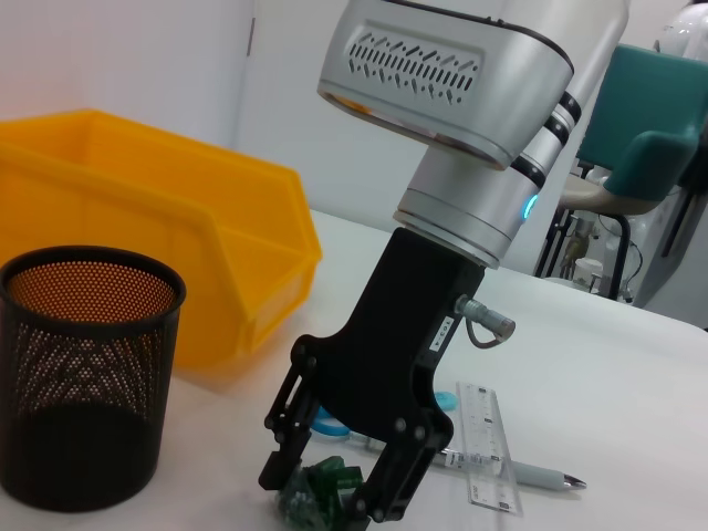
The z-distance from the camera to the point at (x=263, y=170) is 52.0 cm.
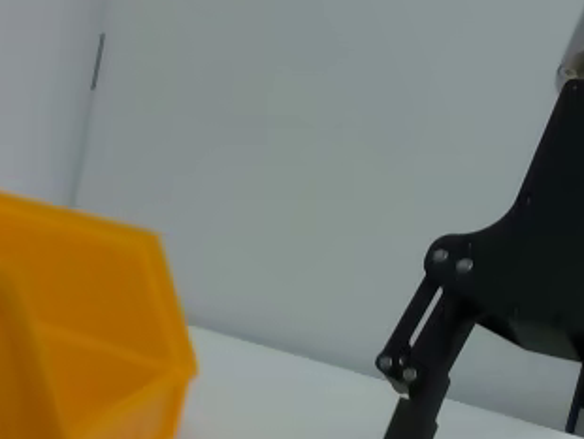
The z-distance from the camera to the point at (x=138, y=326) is 56.0 cm.
